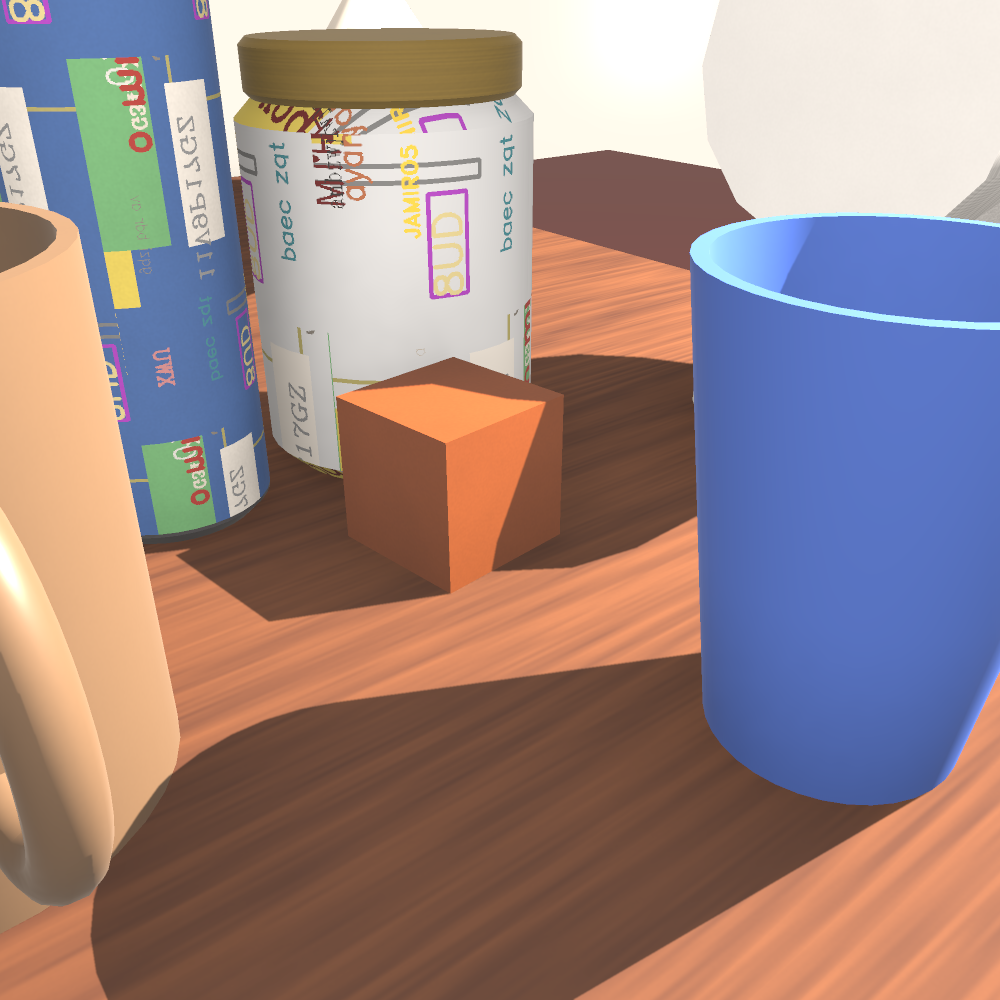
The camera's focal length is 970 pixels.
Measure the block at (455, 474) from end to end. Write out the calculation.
True size: about 5.6 cm
Opposite edges: (344, 484), (561, 465)
Apparent size = sqrt((561 - 344)^2 + (484 - 465)^2) = 218 px
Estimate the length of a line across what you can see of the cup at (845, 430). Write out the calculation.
True size: about 10.7 cm
Opposite edges: (845, 213), (845, 803)
Apparent size = 803 - 213 = 590 px
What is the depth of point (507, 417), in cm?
22.7
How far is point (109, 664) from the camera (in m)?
0.155
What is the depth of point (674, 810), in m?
0.172
